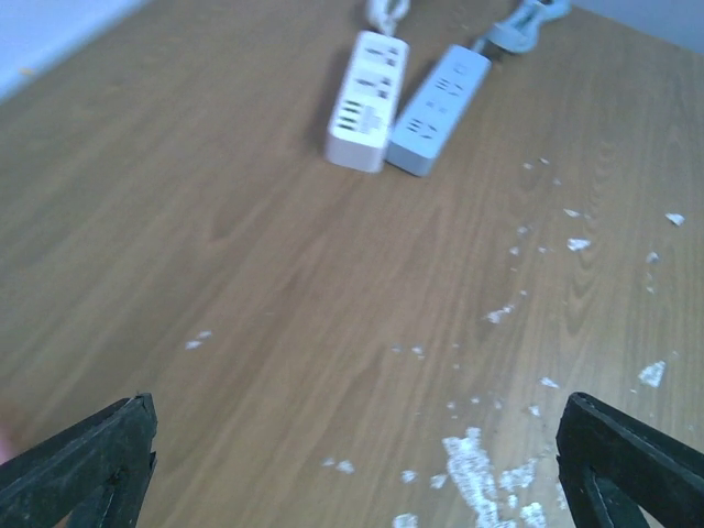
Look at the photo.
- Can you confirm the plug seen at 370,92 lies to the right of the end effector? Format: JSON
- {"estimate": true}
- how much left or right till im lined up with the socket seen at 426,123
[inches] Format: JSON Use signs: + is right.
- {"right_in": 2.6}
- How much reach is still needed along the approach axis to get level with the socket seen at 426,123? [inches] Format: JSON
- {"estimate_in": 12.9}
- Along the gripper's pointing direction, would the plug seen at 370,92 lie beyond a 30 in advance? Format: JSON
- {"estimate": false}
